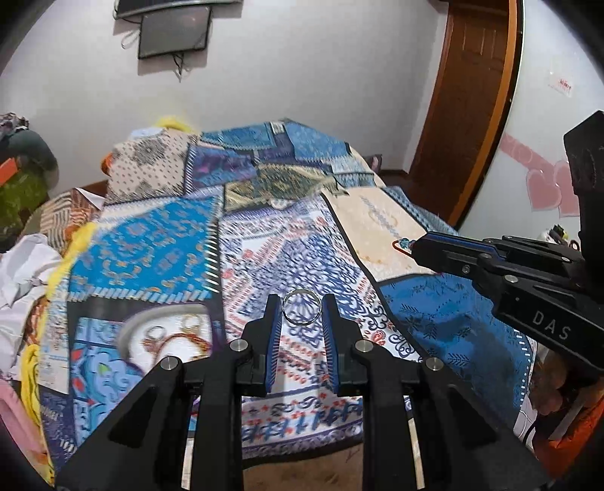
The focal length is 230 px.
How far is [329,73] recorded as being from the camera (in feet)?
4.130

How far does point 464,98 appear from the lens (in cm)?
124.9

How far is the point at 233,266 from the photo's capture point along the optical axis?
0.898ft

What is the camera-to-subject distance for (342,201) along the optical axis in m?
0.392

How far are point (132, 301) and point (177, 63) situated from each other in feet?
4.423

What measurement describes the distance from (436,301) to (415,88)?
213.8cm

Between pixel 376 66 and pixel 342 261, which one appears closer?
pixel 342 261

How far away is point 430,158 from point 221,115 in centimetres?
176.2

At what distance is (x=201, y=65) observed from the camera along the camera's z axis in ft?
3.050

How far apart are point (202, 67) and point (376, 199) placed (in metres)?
1.272

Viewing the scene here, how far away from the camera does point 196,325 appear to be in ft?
0.615

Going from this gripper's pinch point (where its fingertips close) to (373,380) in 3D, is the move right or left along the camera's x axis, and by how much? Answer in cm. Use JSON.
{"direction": "right", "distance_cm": 2.3}

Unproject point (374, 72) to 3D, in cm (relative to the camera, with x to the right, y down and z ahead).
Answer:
(54.2, -129.4, 134.3)

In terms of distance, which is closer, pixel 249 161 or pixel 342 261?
pixel 342 261

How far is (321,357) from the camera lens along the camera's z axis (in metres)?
0.164

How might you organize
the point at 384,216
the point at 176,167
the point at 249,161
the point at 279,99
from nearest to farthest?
the point at 384,216 < the point at 176,167 < the point at 249,161 < the point at 279,99

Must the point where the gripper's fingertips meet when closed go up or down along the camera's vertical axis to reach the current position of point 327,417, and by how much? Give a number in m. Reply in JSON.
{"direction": "down", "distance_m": 0.077}

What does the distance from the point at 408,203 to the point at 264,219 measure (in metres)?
0.280

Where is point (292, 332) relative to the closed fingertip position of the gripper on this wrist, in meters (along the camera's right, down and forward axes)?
(-0.008, 0.037, 0.049)

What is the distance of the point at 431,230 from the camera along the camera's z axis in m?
0.359

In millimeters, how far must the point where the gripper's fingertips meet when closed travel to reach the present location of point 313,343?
63

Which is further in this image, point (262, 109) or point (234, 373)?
point (262, 109)

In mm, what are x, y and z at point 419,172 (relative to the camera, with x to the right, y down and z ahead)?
(1126, -682, 1962)

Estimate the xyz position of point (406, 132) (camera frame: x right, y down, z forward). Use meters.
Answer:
(0.984, -1.051, 1.866)

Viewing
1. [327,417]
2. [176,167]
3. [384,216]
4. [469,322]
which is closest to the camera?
[327,417]

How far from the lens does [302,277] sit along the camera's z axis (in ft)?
0.726

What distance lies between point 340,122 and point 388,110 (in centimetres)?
48.8
